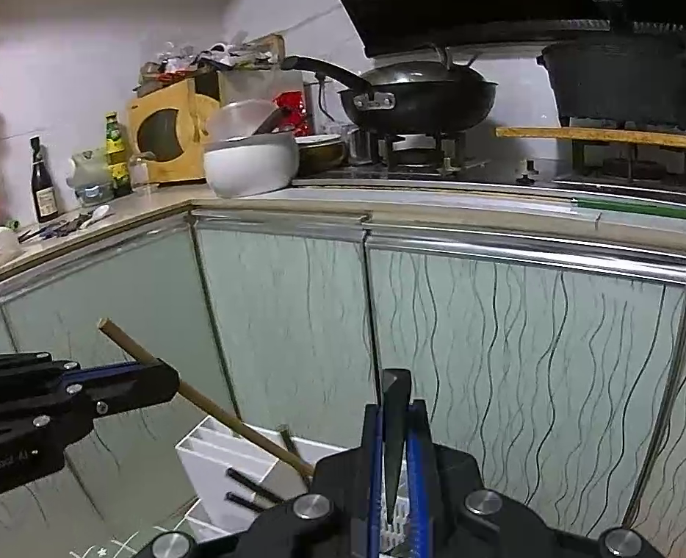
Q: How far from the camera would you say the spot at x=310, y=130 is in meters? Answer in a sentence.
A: Along the camera's viewing axis, the spot at x=310, y=130 is 1.321 meters out.
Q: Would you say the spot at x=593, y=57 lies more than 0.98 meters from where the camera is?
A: No.
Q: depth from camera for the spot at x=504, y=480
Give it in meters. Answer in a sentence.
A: From where the picture was taken, the spot at x=504, y=480 is about 0.639 meters away.
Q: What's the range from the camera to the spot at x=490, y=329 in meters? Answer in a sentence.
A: Along the camera's viewing axis, the spot at x=490, y=329 is 0.576 meters out.
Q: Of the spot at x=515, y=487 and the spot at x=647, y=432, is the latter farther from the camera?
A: No.
